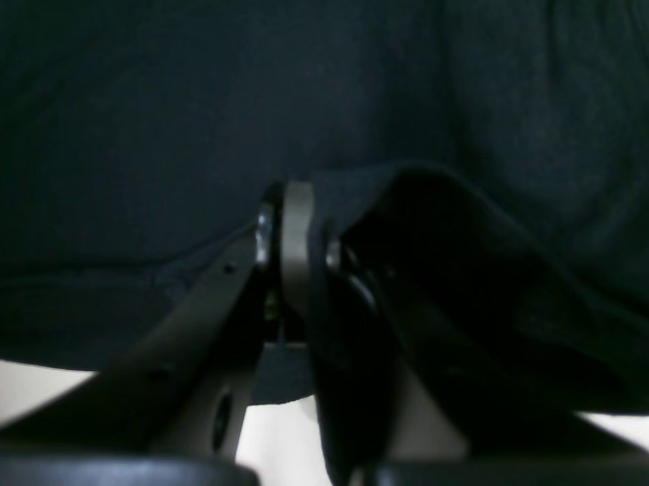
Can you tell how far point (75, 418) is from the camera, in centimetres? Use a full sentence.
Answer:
In camera coordinates, point (75, 418) has a depth of 4.6 centimeters.
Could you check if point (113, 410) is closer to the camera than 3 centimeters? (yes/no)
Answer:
no
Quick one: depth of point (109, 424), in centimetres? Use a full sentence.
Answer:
Looking through the camera, point (109, 424) is about 4.6 centimeters away.
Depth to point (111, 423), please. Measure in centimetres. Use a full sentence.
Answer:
Point (111, 423) appears at a camera distance of 4.6 centimeters.
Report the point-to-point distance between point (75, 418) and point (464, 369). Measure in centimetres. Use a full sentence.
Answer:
Between point (75, 418) and point (464, 369), the distance is 5.7 centimeters.
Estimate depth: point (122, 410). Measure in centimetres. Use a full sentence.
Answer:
Along the camera's viewing axis, point (122, 410) is 4.8 centimeters out.
